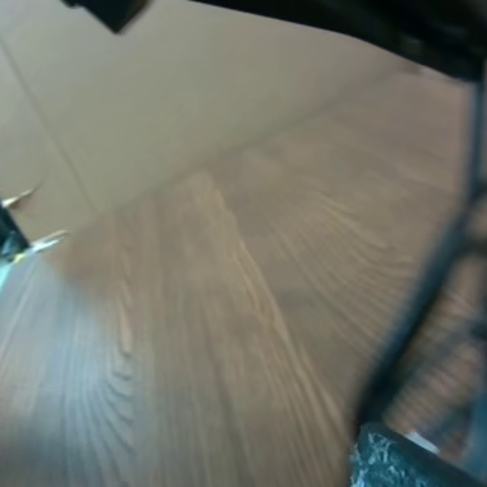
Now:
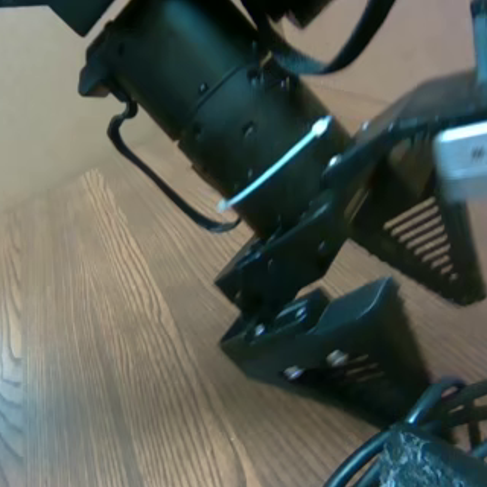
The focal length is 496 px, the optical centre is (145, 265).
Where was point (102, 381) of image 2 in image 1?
[212, 381]
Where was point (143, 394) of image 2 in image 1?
[255, 398]
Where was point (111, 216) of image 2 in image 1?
[220, 218]
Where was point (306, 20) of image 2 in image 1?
moved
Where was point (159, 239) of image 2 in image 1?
[270, 243]
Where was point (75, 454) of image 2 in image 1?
[185, 451]
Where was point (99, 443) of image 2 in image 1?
[209, 443]
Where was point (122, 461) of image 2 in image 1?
[233, 463]
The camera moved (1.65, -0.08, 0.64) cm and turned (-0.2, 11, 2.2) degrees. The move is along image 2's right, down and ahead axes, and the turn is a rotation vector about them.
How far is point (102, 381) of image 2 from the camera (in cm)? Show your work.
Same point in image 1: (212, 381)
Lens distortion: small
Corrected for the turn = (212, 381) rotated by (0.2, -11, -2.2) degrees = (121, 377)
Disparity in x = 121 - 102 = 19 px
Pixels from centre = 121 - 145 = -24 px
Depth = (focal length × move right - pixels from centre × move ahead) / disparity = (496 × 1.65 - (-24) × 0.64) / 19 = (818.4 - (-15.36)) / 19 = 833.76 / 19 = 43.9 cm
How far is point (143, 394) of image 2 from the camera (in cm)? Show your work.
Same point in image 1: (255, 398)
Lens distortion: small
Corrected for the turn = (255, 398) rotated by (0.2, -11, -2.2) degrees = (163, 391)
Disparity in x = 163 - 143 = 20 px
Pixels from centre = 163 - 145 = 18 px
Depth = (focal length × move right - pixels from centre × move ahead) / disparity = (496 × 1.65 - 18 × 0.64) / 20 = (818.4 - 11.52) / 20 = 806.88 / 20 = 40.3 cm
